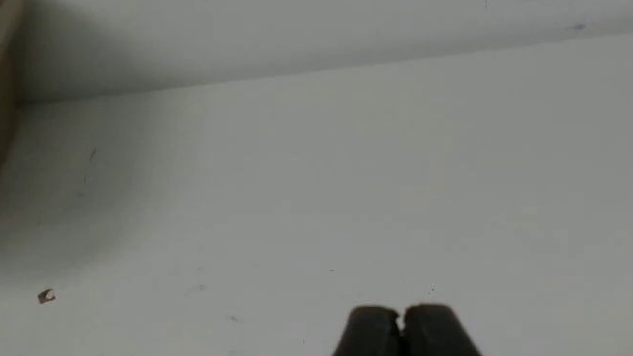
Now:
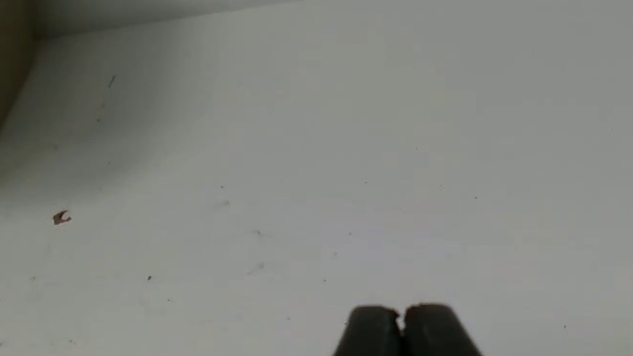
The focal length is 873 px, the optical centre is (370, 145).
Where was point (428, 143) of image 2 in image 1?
[394, 228]
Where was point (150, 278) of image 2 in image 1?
out of view
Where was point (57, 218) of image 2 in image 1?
[42, 297]
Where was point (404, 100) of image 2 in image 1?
[372, 183]
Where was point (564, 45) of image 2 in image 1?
[521, 132]
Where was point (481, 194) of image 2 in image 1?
[442, 281]
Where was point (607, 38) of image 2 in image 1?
[561, 126]
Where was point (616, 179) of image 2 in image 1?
[565, 270]
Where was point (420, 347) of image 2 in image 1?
on the gripper
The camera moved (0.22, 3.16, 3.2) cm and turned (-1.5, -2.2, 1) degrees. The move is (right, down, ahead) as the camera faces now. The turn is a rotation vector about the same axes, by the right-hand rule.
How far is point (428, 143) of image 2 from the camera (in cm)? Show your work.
Same point in image 1: (394, 228)
Lens distortion: small
With the camera's turn undone = (394, 228) rotated by (1.5, 2.2, -1) degrees = (429, 204)
Disparity in y = 204 - 143 = 61 px
Pixels from centre = 204 - 145 = 59 px
Depth = (focal length × move down - pixels from centre × move ahead) / disparity = (873 × 3.16 - 59 × 3.2) / 61 = (2758.68 - 188.8) / 61 = 2569.88 / 61 = 42.1 cm
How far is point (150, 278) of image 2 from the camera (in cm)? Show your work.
Same point in image 1: out of view, so can't triangulate
Depth ≈ 37.2 cm
